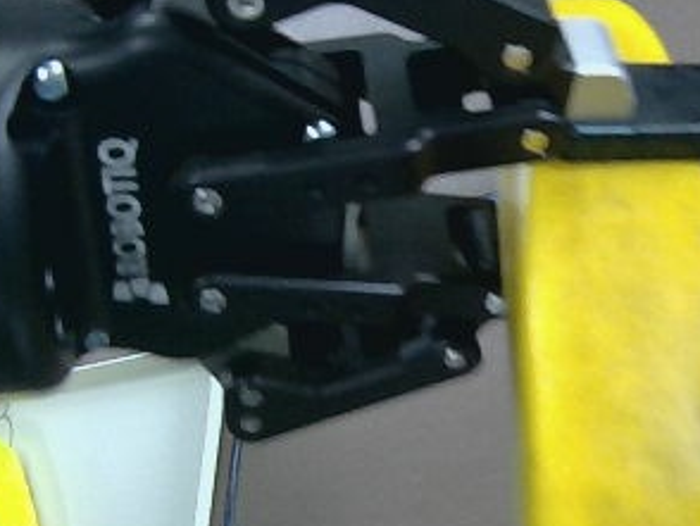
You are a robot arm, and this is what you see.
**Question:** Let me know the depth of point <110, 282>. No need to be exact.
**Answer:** The camera is 8 in from point <110, 282>.

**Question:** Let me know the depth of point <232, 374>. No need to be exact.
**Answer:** The camera is 8 in from point <232, 374>.

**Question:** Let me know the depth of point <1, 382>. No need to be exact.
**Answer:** The camera is 8 in from point <1, 382>.

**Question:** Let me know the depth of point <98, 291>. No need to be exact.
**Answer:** The camera is 8 in from point <98, 291>.

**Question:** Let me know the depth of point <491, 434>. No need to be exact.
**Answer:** The camera is 20 in from point <491, 434>.

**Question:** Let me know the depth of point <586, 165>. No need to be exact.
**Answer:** The camera is 7 in from point <586, 165>.

